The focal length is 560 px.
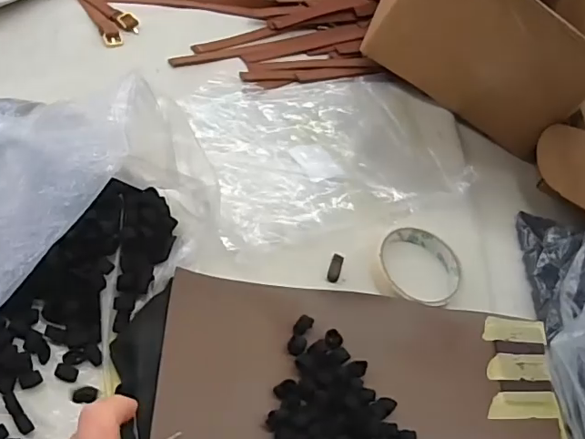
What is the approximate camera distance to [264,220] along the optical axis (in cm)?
48.4

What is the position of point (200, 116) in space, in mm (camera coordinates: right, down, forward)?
(-93, -106, 564)

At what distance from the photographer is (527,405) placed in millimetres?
439

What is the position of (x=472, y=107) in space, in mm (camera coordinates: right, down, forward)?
(220, -136, 650)

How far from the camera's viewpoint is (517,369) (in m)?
0.456

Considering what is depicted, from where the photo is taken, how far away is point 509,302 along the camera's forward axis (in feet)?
1.737

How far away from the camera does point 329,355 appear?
41.1 centimetres

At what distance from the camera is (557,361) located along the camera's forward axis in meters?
0.423

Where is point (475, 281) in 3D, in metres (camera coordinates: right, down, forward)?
(0.178, 0.057, 0.521)

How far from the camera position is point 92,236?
42.1 centimetres

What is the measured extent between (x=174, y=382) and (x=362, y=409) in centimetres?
13.7

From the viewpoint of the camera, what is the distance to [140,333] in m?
0.386

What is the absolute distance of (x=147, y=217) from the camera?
0.455 m
